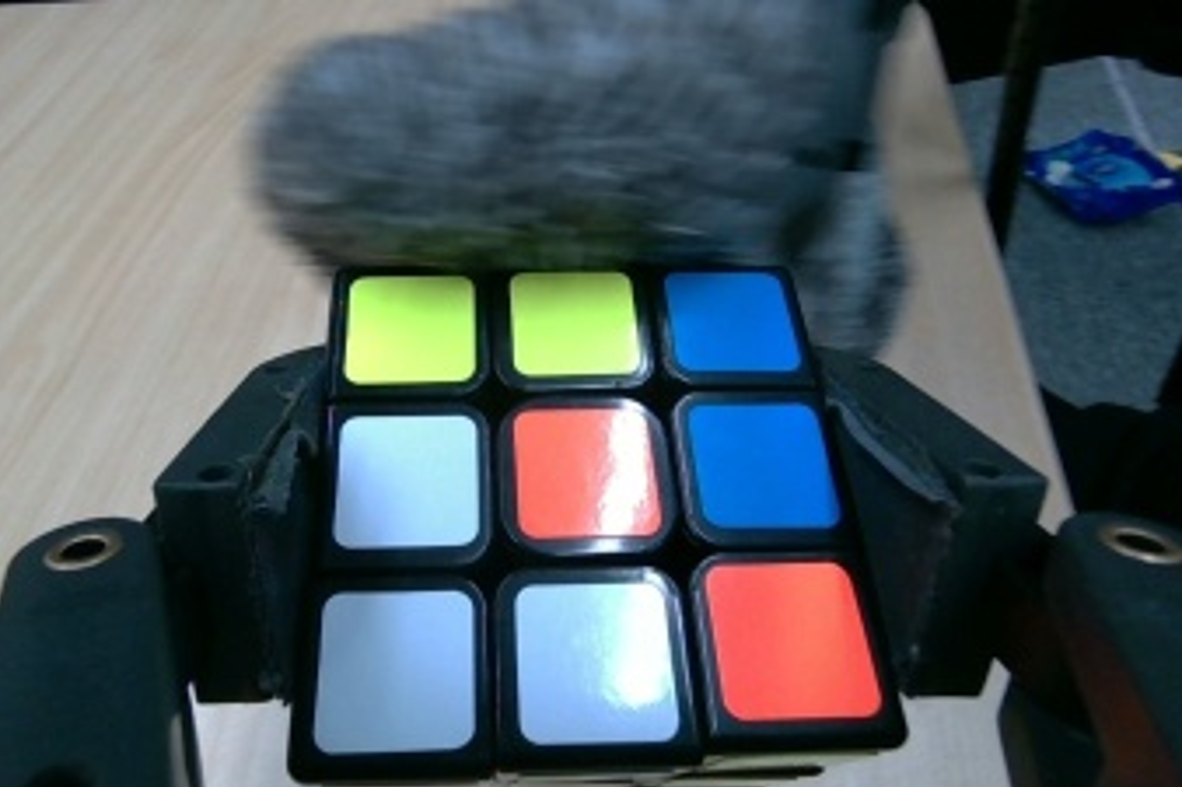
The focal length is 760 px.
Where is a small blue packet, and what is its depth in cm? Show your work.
Pixel: (1106, 169)
Endpoints: (1048, 197), (1160, 158)
Size in the image = sqrt((1160 - 1048)^2 + (197 - 158)^2) = 119 px
True size ≈ 20.4 cm
Depth = focal length * true size / size in the image = 760 * 20.4 / 119 = 130.3 cm
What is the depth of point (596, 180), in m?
0.091
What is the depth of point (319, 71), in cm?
10.5
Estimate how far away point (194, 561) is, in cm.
7.3
